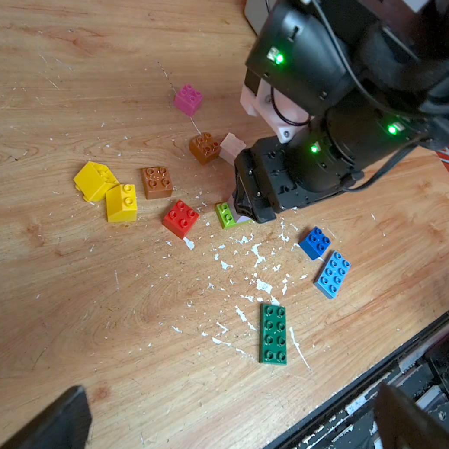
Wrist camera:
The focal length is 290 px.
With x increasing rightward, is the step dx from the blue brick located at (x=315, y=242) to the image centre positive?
no

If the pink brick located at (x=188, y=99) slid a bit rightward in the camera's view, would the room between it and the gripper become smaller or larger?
smaller

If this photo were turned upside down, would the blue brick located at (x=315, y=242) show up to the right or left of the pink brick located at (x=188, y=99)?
left

